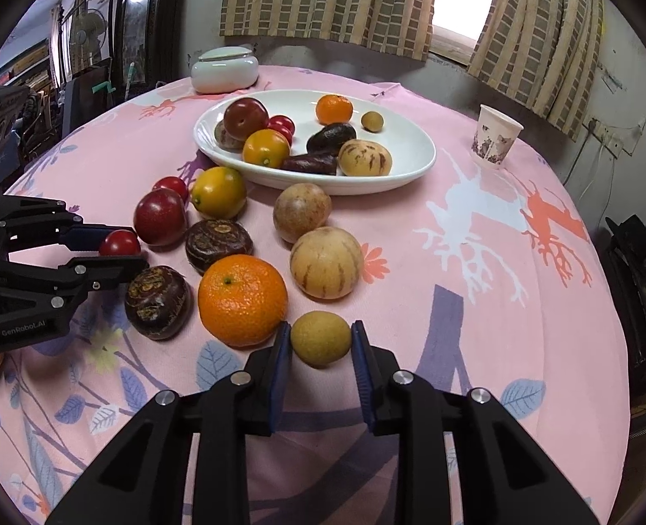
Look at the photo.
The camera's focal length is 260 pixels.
What is the distance between the camera and the spot at (138, 316) in centimeters? No need to be exact. Leave out the unit. 11
how far the spot at (279, 171) from the spot at (138, 316)
In centimeters, please. No need to be exact. Leave out the unit. 12
How far into the scene is the spot at (373, 55), counting from the camera in centimeters? No need to be exact. Leave out the unit. 76
